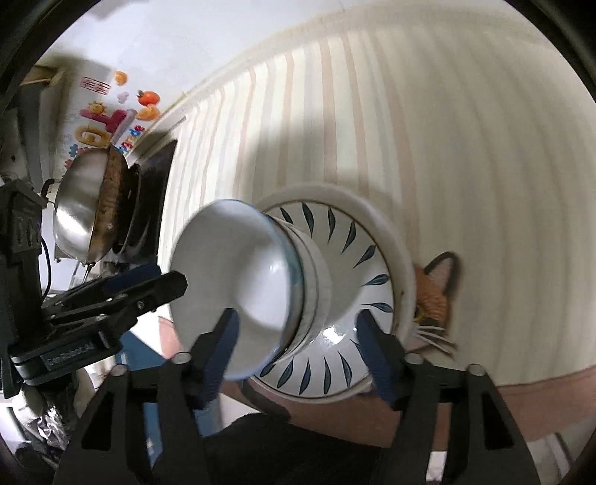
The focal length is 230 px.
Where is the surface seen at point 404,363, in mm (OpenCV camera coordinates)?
(40, 40, 70)

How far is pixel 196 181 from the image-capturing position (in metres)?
0.363

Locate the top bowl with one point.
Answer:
(238, 284)

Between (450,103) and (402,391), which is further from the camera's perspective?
(450,103)

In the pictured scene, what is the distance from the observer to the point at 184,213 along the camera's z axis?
0.373 metres

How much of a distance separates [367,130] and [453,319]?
0.669ft

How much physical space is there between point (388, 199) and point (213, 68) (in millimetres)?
412

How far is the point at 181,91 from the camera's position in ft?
1.206

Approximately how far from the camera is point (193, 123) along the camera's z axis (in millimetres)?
410

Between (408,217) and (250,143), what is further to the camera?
(250,143)

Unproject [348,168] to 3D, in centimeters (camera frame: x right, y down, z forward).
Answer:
(5.3, -8.7, 22.0)

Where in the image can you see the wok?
(79,213)

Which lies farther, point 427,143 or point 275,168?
point 275,168

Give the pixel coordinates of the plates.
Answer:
(346,261)

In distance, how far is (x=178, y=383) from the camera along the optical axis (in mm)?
61

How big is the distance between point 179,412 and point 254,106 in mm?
379

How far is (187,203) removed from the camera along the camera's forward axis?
37.0cm

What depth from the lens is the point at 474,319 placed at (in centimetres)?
14.6

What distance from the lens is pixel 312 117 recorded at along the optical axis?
24.6 cm

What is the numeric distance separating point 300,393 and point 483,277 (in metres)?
0.202

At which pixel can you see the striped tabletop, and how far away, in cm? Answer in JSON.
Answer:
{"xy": [465, 168], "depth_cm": 15.7}
